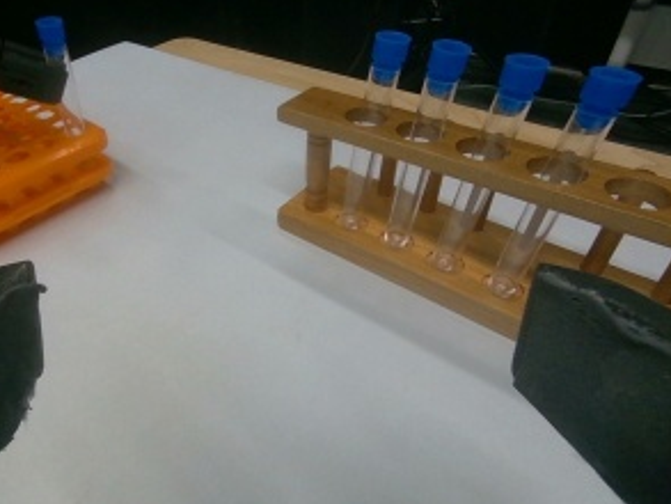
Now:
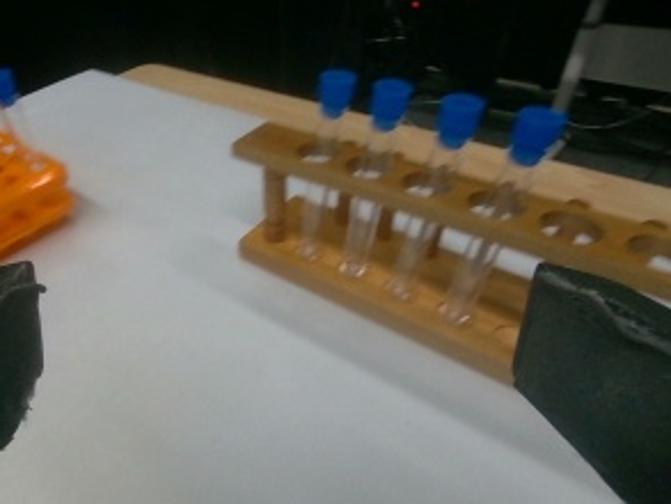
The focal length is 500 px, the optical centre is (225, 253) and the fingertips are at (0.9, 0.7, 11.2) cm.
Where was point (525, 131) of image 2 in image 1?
[597, 90]
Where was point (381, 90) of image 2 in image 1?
[438, 50]
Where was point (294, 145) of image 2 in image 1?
[341, 109]
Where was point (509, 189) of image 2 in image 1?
[571, 155]
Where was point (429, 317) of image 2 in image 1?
[475, 288]
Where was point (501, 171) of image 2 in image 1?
[562, 138]
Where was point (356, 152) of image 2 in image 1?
[407, 117]
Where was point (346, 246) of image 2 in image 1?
[390, 216]
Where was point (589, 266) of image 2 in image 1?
[658, 233]
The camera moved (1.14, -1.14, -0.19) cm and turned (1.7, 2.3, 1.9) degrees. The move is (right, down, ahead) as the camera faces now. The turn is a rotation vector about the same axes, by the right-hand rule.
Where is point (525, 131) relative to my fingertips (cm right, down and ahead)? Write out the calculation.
Match in image 1: (597, 90)
Lens distortion: small
Without the rotation = (597, 90) rotated by (-1.7, -2.3, -1.9) degrees = (558, 99)
Shift in x = 558 − 525 = 33 px
Pixels from centre = 558 − 225 = 333 px
Depth = (focal length × move right − pixels from centre × move ahead) / shift = (500 × 1.14 − 333 × (-0.19)) / 33 = (570 − (-63.27)) / 33 = 633.27 / 33 = 19.2 cm
Right of the camera = (x − centre x) × depth / focal length = (525 − 225) × 19.2 / 500 = 11.5 cm
Down from the camera = (y − centre y) × depth / focal length = (131 − 253) × 19.2 / 500 = -4.7 cm
Offset = (right, down, depth) − fingertips = (11.5, -4.7, 19.2) − (0.9, 0.7, 11.2) = (10.6, -5.4, 8.0) cm
Between the fingers? no
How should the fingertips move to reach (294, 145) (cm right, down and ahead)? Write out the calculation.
Match in image 1: (341, 109)
Lens distortion: small
Without the rotation = (341, 109) rotated by (-1.7, -2.3, -1.9) degrees = (315, 123)
Shift in y = 123 − 145 = -22 px
Pixels from centre = 123 − 253 = -130 px
Depth = (focal length × move down − pixels from centre × move ahead) / shift = (500 × (-1.14) − (-130) × (-0.19)) / (-22) = (-570 − 24.7) / (-22) = -594.7 / (-22) = 27.0 cm
Right of the camera = (x − centre x) × depth / focal length = (294 − 225) × 27.0 / 500 = 3.7 cm
Down from the camera = (y − centre y) × depth / focal length = (145 − 253) × 27.0 / 500 = -5.8 cm
Offset = (right, down, depth) − fingertips = (3.7, -5.8, 27.0) − (0.9, 0.7, 11.2) = (2.8, -6.5, 15.8) cm
Between the fingers? no
